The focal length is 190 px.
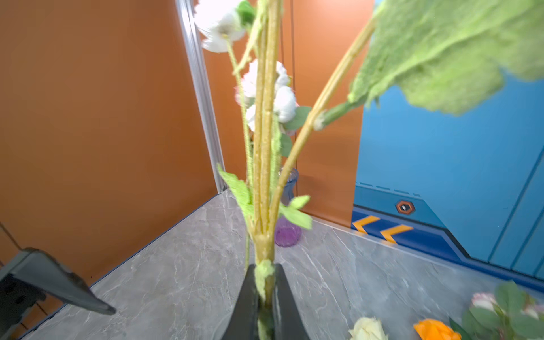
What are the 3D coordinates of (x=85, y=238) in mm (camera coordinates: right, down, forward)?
(-548, 212, 582)

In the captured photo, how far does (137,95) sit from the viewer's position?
24.81 inches

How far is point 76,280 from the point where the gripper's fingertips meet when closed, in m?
0.198

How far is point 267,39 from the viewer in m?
0.070

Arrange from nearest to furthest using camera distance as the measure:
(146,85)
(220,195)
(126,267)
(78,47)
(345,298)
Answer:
(345,298) → (78,47) → (126,267) → (146,85) → (220,195)

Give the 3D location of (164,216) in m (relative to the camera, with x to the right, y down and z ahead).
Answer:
(-0.412, 0.198, 0.777)

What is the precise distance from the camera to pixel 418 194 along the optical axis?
1.682ft

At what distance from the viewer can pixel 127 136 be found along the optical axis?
628 mm

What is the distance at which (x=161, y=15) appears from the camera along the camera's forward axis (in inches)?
25.52

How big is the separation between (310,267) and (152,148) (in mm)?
648

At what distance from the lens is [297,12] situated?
0.514 metres

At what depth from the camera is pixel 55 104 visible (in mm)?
484

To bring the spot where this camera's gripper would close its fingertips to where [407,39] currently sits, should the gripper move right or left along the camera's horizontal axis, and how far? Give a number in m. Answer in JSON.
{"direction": "right", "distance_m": 0.046}

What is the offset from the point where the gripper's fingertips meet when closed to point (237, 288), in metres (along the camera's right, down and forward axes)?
(-0.071, 0.254, 0.404)

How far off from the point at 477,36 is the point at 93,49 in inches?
29.90

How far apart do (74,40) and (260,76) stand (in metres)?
0.702

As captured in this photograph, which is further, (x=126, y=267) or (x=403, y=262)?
(x=126, y=267)

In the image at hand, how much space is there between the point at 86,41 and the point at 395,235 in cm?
102.4

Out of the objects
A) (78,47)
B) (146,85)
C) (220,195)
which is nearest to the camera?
(78,47)

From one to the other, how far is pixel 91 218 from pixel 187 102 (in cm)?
48.6

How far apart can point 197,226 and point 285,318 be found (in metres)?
0.734

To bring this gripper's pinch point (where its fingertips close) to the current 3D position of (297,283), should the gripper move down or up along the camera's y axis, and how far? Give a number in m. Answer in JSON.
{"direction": "down", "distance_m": 0.238}

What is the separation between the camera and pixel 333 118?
78mm

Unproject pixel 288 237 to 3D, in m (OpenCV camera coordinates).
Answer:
(0.073, 0.216, 0.599)

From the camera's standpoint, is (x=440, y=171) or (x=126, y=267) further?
(x=126, y=267)

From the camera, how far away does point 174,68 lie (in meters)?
0.713

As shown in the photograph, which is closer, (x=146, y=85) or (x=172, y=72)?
(x=146, y=85)
